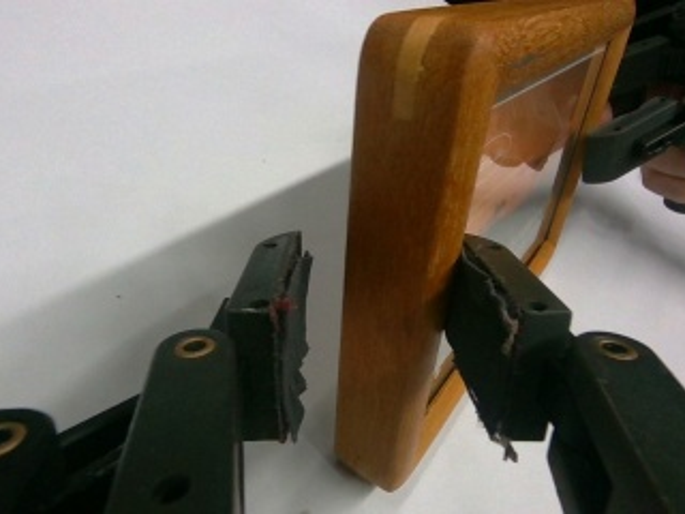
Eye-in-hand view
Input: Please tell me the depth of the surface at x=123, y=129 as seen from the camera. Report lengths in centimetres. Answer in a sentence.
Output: In this image, the depth of the surface at x=123, y=129 is roughly 19.2 cm.
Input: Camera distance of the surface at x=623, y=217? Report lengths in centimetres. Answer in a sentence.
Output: The surface at x=623, y=217 is at a depth of 32.9 cm.
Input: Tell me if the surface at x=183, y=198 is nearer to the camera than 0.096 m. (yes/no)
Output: No
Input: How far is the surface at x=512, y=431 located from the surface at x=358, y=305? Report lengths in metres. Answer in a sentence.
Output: From the surface at x=512, y=431 to the surface at x=358, y=305 it is 0.035 m.
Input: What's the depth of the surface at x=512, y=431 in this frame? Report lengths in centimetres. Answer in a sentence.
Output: From the lens, the surface at x=512, y=431 is about 7.5 cm away.
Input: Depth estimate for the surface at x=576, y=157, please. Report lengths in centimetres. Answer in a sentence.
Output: The distance between the lens and the surface at x=576, y=157 is 21.1 cm.
